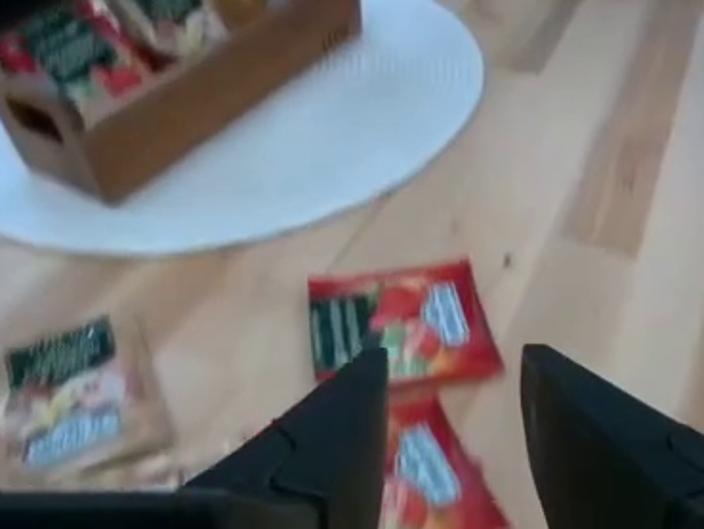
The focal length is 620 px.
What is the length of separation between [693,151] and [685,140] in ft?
0.042

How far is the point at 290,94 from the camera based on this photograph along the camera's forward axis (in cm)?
41.7

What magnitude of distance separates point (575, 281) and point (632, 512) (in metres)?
0.233

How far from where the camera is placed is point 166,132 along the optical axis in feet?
1.176

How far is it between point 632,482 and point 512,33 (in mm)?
455

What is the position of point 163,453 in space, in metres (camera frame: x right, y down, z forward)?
(-0.071, 0.072, 0.241)

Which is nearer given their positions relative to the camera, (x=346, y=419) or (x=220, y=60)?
(x=346, y=419)

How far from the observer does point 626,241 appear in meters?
0.299

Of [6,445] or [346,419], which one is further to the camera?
[6,445]

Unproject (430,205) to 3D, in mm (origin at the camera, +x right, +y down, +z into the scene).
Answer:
(43, -32, 330)

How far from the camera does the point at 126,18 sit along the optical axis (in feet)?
1.258

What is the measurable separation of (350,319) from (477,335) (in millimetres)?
57

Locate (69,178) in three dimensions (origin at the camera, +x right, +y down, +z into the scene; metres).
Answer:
(-0.157, -0.048, 0.359)

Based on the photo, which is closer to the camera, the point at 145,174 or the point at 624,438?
the point at 624,438

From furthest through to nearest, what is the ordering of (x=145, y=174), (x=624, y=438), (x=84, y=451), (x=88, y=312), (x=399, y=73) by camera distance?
(x=399, y=73) → (x=145, y=174) → (x=88, y=312) → (x=84, y=451) → (x=624, y=438)

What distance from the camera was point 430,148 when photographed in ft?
1.193

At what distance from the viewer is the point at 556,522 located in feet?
0.281

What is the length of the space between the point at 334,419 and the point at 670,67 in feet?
1.407

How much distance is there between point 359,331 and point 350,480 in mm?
203

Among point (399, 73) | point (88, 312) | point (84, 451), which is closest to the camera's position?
point (84, 451)

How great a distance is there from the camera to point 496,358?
0.255m

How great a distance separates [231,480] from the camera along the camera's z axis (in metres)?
0.063

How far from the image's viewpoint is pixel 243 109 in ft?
1.308
